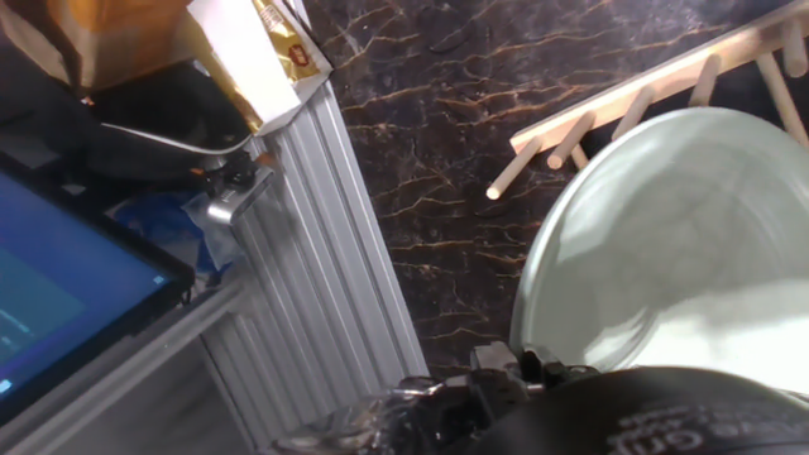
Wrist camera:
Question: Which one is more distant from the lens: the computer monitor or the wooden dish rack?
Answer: the computer monitor

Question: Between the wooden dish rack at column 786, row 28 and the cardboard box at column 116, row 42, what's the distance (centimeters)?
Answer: 48.9 cm

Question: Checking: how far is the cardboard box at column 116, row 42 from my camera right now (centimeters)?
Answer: 48.2 cm

